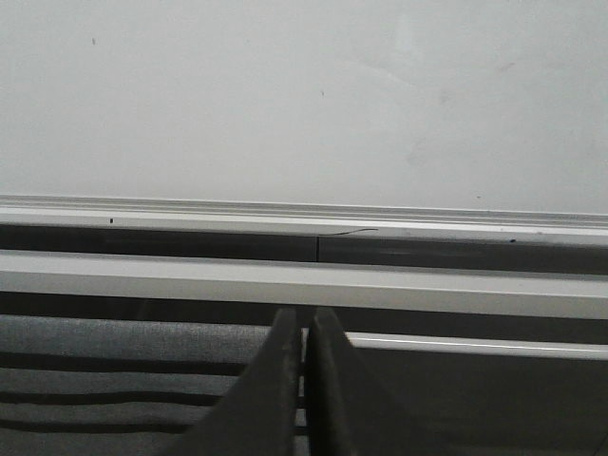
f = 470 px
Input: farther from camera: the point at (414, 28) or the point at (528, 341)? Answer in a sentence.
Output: For the point at (414, 28) versus the point at (528, 341), the deeper object is the point at (528, 341).
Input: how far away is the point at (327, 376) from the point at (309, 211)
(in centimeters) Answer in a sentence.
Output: Measured point to point, the point at (309, 211) and the point at (327, 376) are 17.9 cm apart.
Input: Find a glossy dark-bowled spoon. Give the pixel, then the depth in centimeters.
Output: I'd need a view that shows the glossy dark-bowled spoon, and this one doesn't.
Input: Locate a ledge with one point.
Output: (191, 214)
